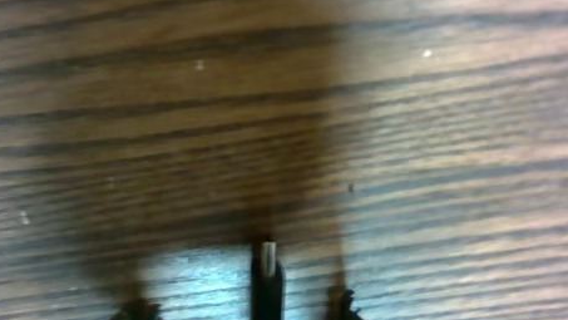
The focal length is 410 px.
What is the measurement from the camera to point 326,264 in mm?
93

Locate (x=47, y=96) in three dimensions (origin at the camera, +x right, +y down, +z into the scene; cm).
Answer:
(-4.4, -1.2, 7.2)

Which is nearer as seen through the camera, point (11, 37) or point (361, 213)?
point (11, 37)

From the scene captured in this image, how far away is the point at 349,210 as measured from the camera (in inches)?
3.51

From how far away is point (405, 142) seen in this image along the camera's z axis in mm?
85

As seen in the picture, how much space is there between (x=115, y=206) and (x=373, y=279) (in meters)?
0.061

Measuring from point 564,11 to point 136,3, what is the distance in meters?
0.077

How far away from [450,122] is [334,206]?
0.029 metres

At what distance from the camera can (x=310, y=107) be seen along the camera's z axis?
7.9 cm

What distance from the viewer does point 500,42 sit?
8.1 cm

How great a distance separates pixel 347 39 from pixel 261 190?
33mm

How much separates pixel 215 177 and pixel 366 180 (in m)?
0.032

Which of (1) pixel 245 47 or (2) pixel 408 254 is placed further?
(2) pixel 408 254

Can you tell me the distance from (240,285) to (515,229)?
0.064 m

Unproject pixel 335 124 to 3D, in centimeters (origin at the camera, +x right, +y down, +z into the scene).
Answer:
(1.0, -0.7, 8.2)

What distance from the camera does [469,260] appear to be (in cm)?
9.9

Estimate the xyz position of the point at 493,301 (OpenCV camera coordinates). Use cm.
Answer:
(5.2, 3.5, 10.4)

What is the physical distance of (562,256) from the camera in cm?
10.2

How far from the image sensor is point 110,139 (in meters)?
0.076

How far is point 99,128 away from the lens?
75mm
